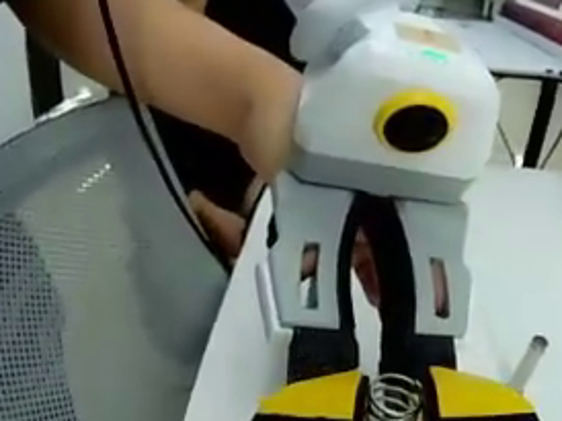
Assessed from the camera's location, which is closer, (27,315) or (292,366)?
(292,366)

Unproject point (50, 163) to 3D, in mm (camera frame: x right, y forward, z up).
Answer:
(-142, 237, 25)

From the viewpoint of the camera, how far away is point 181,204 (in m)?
0.32

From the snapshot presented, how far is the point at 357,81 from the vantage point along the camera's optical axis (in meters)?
0.13

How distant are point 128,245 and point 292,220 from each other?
0.540 feet

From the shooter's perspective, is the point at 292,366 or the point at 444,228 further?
the point at 444,228

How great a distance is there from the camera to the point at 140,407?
0.25 meters

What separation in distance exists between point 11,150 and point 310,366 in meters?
0.20

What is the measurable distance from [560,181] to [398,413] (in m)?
0.56

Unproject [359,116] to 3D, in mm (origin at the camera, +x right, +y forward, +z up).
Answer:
(26, 141, 32)

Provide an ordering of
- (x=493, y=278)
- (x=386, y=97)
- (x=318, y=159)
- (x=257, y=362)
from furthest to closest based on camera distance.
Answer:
(x=493, y=278) → (x=257, y=362) → (x=318, y=159) → (x=386, y=97)

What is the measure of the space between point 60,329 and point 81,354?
0.064 feet

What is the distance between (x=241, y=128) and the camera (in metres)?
0.24

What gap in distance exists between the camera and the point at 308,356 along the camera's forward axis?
143 millimetres

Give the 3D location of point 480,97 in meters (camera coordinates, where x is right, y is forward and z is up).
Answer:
(0.065, 0.129, 0.037)

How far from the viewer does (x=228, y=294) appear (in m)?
0.35

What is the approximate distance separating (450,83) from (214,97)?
0.15m

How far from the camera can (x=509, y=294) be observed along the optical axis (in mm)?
341

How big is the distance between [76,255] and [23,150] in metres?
0.07

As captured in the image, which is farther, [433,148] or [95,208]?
[95,208]

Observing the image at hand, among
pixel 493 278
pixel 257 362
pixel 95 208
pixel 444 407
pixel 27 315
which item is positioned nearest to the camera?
pixel 444 407

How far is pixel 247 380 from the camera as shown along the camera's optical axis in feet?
0.92

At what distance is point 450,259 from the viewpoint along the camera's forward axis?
163mm
